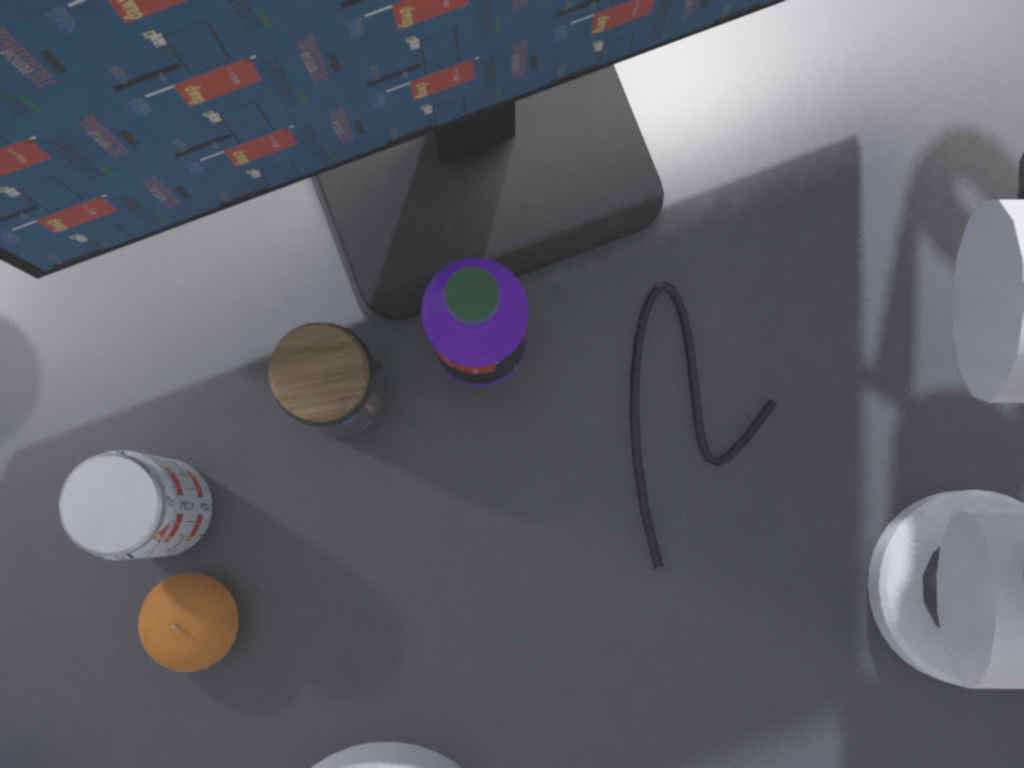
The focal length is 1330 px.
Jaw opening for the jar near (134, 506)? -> 6.4 centimetres
